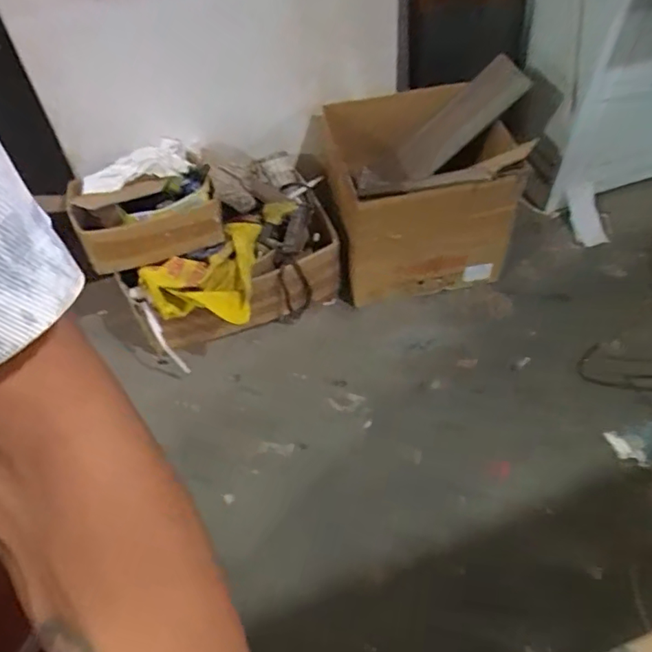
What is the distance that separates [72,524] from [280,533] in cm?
107.7

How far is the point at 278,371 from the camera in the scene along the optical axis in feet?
4.673

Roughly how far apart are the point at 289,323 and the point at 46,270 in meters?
1.313

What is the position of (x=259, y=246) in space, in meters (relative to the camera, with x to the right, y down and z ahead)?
(-0.164, -0.196, 1.354)

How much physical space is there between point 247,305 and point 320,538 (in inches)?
21.11

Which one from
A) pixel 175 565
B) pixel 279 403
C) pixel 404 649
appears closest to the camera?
pixel 175 565

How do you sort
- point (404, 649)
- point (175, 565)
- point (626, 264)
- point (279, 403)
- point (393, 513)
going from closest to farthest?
point (175, 565), point (404, 649), point (393, 513), point (279, 403), point (626, 264)

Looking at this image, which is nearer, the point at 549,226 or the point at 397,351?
the point at 397,351

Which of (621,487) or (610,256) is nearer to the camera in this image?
(621,487)

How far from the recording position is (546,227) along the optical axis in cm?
168.2

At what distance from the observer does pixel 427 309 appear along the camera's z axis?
5.048 feet

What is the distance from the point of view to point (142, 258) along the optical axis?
1223 mm

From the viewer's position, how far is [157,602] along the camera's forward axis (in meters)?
0.218

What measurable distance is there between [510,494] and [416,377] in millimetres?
359

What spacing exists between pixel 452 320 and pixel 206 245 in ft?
2.226

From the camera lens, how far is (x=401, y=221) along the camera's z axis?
1324mm

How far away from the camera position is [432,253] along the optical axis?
140.8 centimetres

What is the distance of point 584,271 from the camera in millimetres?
1575

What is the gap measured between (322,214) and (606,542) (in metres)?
0.972

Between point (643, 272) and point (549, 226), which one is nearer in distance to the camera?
point (643, 272)

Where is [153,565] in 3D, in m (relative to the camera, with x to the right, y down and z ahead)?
(-0.068, 0.094, 0.215)

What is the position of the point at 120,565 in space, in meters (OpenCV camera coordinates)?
(-0.079, 0.092, 0.212)

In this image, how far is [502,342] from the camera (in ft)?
4.644
